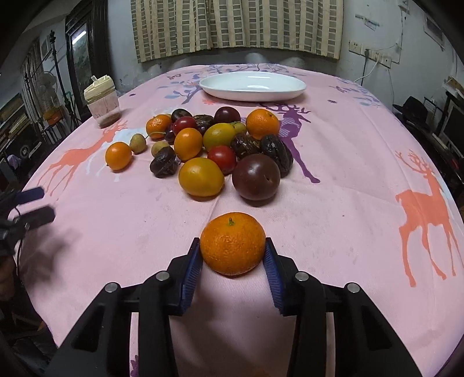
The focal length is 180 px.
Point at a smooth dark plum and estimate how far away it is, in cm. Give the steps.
Location: (255, 177)
Endpoints: (232, 180), (280, 175)
Apparent size = √((280 - 232)² + (180 - 175)²) = 48 px
Actual size ≈ 4.1 cm
Distance = focal length · actual size / apparent size = 180 · 4.1 / 48 = 15.4 cm
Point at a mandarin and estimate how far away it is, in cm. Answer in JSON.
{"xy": [233, 247], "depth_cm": 10.0}
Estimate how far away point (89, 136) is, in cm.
30.7
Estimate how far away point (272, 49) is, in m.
0.827
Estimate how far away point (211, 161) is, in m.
0.156
